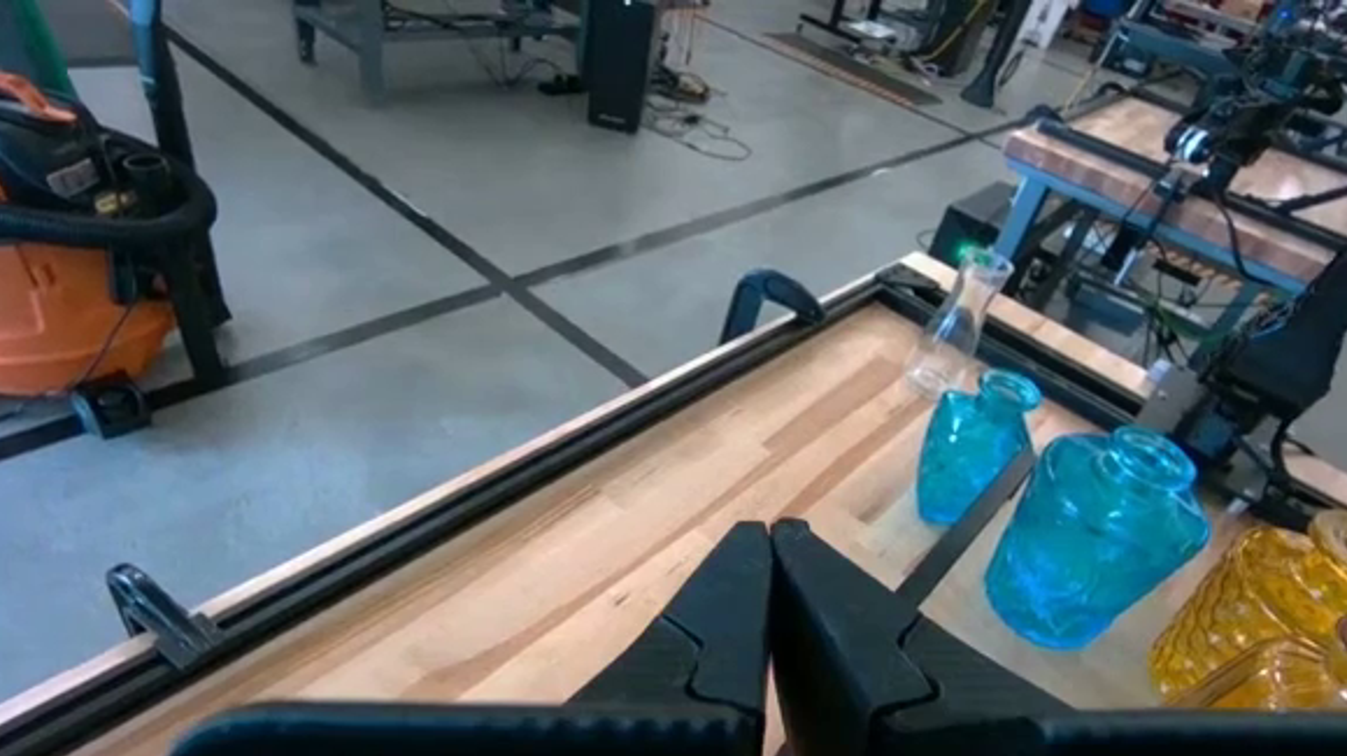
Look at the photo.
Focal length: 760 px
Input: how far away is the blue vase near (1106, 531) from the orange vacuum near (82, 208)
A) 297.2 cm
B) 177.3 cm
C) 498.4 cm
D) 835.6 cm
Output: B
Input: the blue vase near (1106, 531), width
A) 3.3 cm
B) 6.5 cm
Output: B
Input: Need the blue vase near (1106, 531)'s length.
A) 10.0 cm
B) 6.3 cm
Output: A
Input: Who's farther from the camera here, the orange vacuum or the yellow vase near (1287, 582)?
A) the orange vacuum
B) the yellow vase
Output: A
